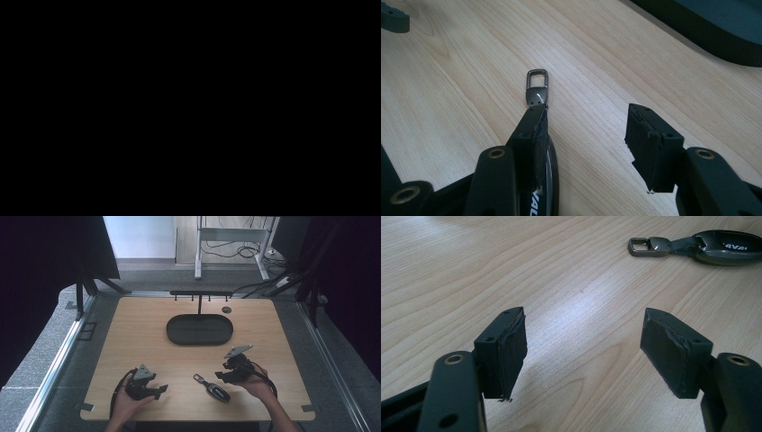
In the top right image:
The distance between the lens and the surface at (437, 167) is 6.9 inches.
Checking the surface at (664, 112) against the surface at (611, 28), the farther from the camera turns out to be the surface at (611, 28).
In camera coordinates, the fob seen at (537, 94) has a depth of 7.3 inches.
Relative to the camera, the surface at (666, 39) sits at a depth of 8.2 inches.
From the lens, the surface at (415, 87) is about 8.1 inches away.
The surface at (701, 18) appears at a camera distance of 7.2 inches.
